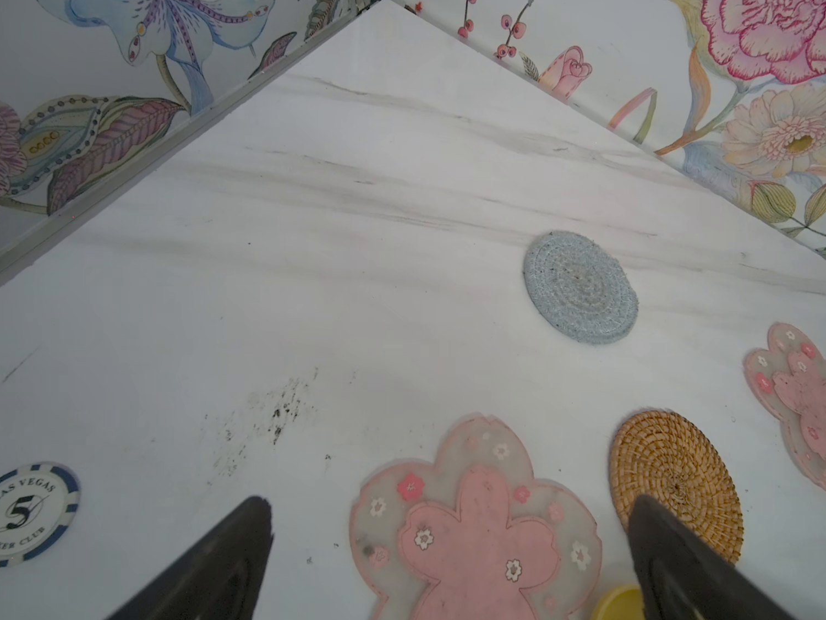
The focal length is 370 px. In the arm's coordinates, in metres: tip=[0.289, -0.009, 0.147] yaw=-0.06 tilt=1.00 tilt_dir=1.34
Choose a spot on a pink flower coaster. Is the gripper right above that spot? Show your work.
Pink flower coaster: at (475, 543)
Where the gripper would land: (384, 528)
Gap right in the image: about 0.055 m
Gap up in the image: about -0.008 m
Image right, in the arm's axes = (cos(yaw), sin(yaw)) = (cos(-0.06), sin(-0.06)) = (0.998, -0.060)
Image up, in the arm's axes = (-sin(yaw), cos(yaw)) = (0.060, 0.998)
Move = gap right * image right + gap up * image up = 0.055 * (0.998, -0.060) + (-0.008) * (0.060, 0.998) = (0.054, -0.011) m
Goal = tip + move = (0.289, -0.009) + (0.054, -0.011) = (0.343, -0.020) m
Length of the move = sqrt(0.054^2 + (-0.011)^2) = 0.055 m
Lined up (within 0.02 m)? 0.055 >= 0.02, so no
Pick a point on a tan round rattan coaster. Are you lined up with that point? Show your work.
Tan round rattan coaster: at (666, 462)
Where the gripper would land: (384, 528)
Gap right in the image: about 0.204 m
Gap up in the image: about 0.037 m
Image right, in the arm's axes = (cos(yaw), sin(yaw)) = (cos(-0.06), sin(-0.06)) = (0.998, -0.060)
Image up, in the arm's axes = (-sin(yaw), cos(yaw)) = (0.060, 0.998)
Move = gap right * image right + gap up * image up = 0.204 * (0.998, -0.060) + 0.037 * (0.060, 0.998) = (0.206, 0.025) m
Goal = tip + move = (0.289, -0.009) + (0.206, 0.025) = (0.495, 0.016) m
Length of the move = sqrt(0.206^2 + 0.025^2) = 0.208 m
Lined up (within 0.02 m)? 0.208 >= 0.02, so no
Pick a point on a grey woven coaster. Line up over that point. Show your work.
Grey woven coaster: at (582, 293)
Where the gripper would land: (384, 528)
Gap right in the image: about 0.161 m
Gap up in the image: about 0.168 m
Image right, in the arm's axes = (cos(yaw), sin(yaw)) = (cos(-0.06), sin(-0.06)) = (0.998, -0.060)
Image up, in the arm's axes = (-sin(yaw), cos(yaw)) = (0.060, 0.998)
Move = gap right * image right + gap up * image up = 0.161 * (0.998, -0.060) + 0.168 * (0.060, 0.998) = (0.171, 0.158) m
Goal = tip + move = (0.289, -0.009) + (0.171, 0.158) = (0.460, 0.149) m
Length of the move = sqrt(0.171^2 + 0.158^2) = 0.233 m
Lined up to begin with (within 0.02 m)? 0.233 >= 0.02, so no
